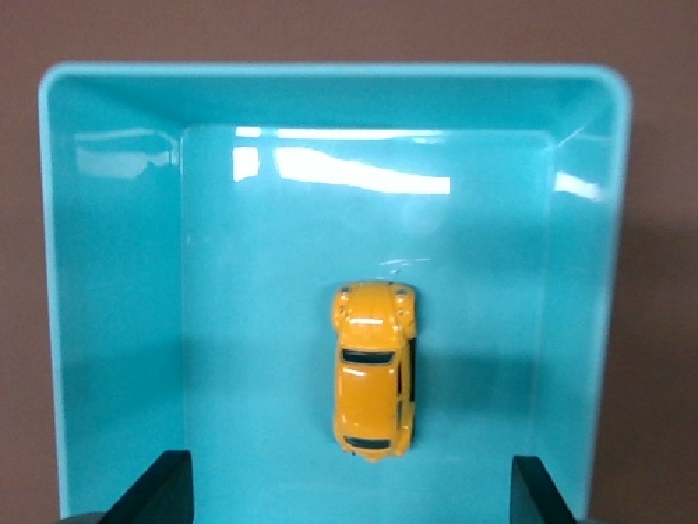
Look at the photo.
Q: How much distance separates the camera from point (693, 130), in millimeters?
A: 276 mm.
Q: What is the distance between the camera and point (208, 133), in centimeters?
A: 33.2 cm.
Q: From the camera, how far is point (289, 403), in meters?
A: 0.342 m.
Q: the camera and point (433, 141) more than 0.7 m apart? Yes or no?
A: No.
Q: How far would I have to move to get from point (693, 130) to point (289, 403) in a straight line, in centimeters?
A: 27.9 cm.
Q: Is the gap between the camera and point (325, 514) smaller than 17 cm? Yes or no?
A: No.
